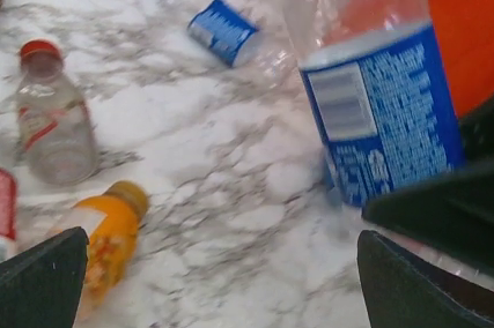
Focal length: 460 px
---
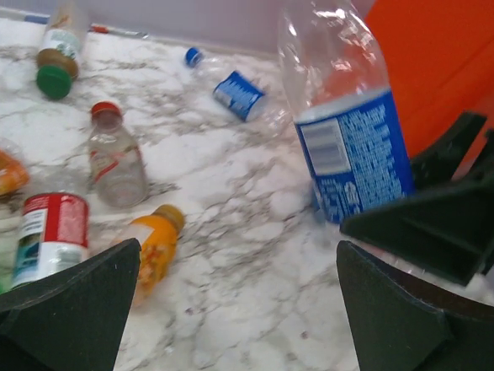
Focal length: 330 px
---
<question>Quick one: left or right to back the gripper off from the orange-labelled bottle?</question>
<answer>Right</answer>
